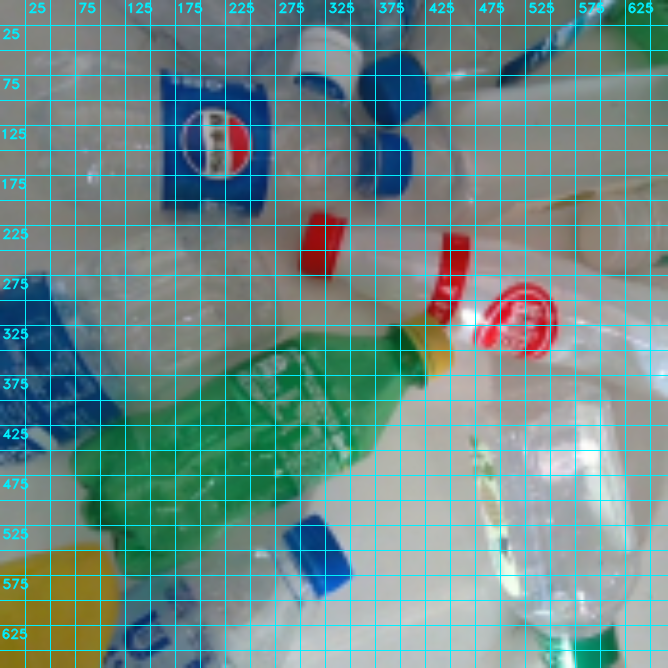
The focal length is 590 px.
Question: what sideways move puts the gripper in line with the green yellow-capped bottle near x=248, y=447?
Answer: 2.2 inches left.

